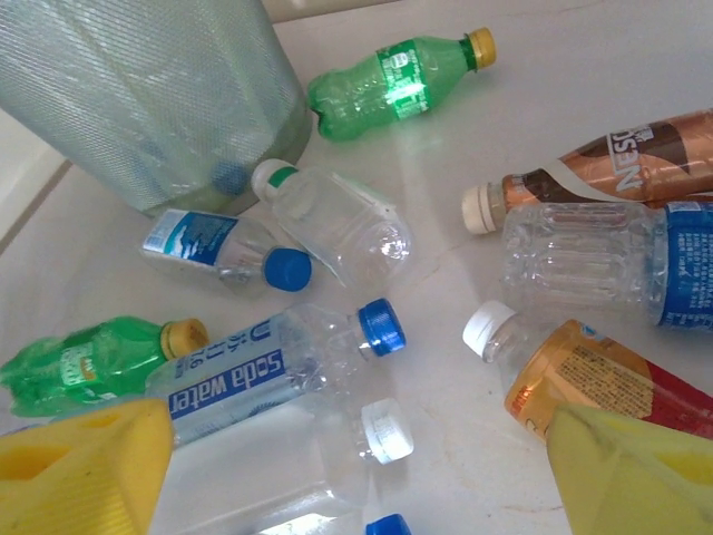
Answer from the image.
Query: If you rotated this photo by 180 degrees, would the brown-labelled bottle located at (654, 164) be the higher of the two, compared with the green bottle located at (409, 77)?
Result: Yes.
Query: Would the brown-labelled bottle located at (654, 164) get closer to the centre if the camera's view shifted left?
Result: No.
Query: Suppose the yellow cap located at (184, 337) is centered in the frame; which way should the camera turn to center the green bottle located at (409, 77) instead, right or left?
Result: Right.
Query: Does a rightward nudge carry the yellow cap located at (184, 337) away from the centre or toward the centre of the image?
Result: Toward the centre.
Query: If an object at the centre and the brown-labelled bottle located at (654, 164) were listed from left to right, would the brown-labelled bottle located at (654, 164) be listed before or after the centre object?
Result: After.
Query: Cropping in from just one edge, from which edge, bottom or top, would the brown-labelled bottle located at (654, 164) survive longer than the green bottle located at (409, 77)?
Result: Top.
